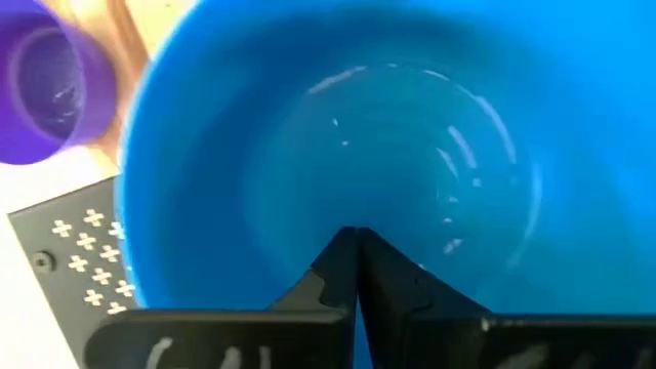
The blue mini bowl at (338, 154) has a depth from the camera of 12.6 cm.
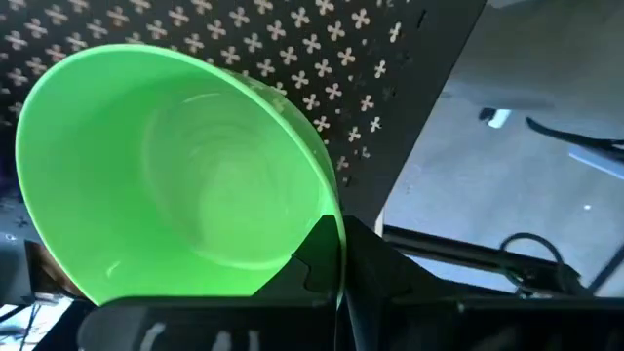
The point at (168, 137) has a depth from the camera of 13.7 cm.
